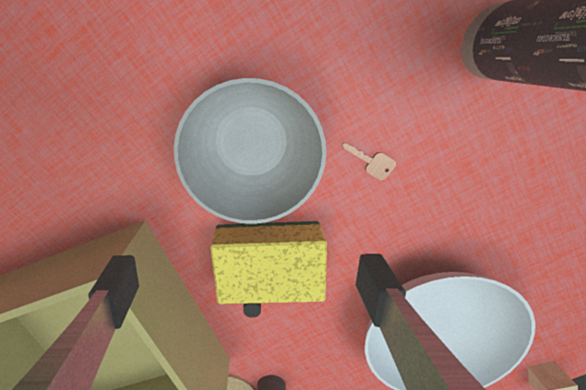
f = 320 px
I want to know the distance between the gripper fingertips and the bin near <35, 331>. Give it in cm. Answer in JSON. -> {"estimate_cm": 37.9}
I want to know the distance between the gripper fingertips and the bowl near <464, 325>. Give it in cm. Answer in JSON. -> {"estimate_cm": 34.4}
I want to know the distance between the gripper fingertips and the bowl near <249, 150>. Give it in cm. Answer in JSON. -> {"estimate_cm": 16.0}
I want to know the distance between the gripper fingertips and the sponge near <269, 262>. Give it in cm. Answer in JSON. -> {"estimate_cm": 15.4}
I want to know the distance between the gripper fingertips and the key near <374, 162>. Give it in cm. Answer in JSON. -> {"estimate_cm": 19.5}
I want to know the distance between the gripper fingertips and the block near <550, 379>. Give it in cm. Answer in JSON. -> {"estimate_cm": 44.8}
